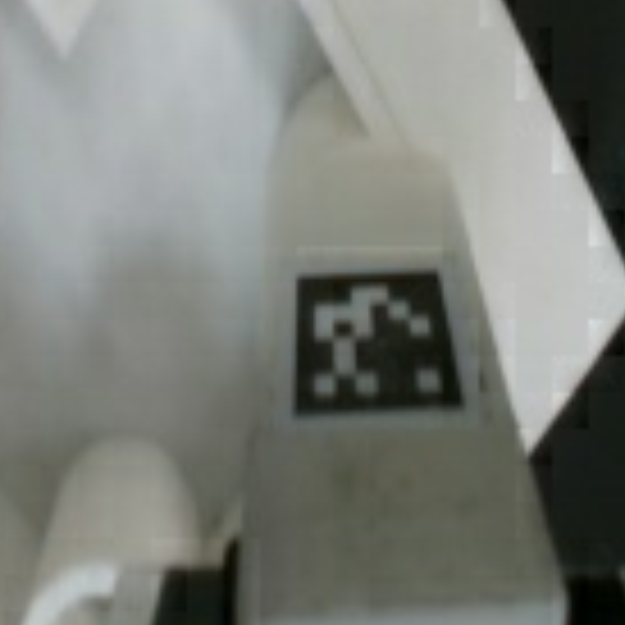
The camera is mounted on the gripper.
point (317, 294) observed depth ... 8.9 centimeters
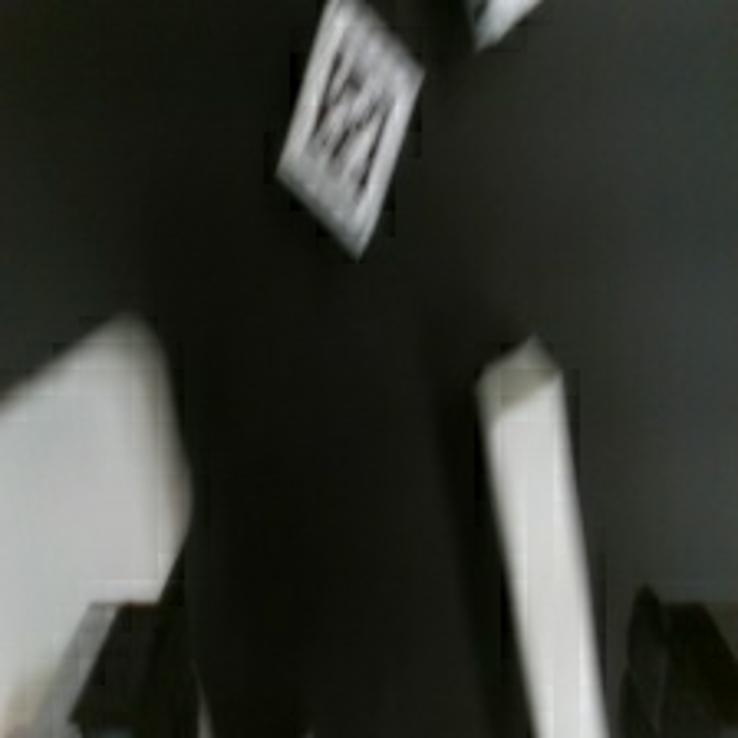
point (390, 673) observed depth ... 22.1 centimeters
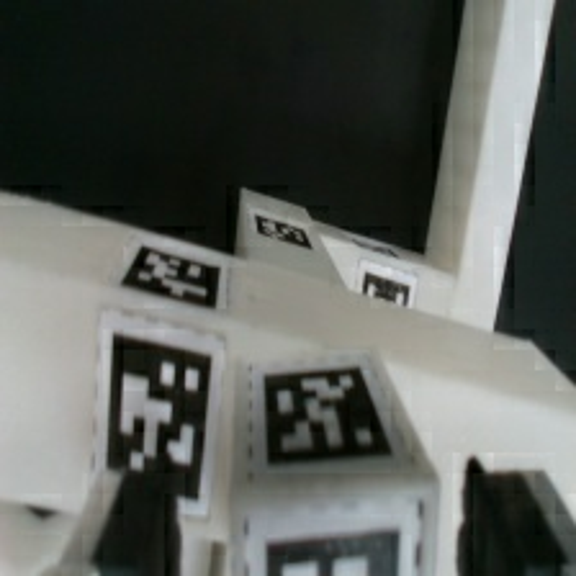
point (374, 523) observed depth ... 6.4 centimeters
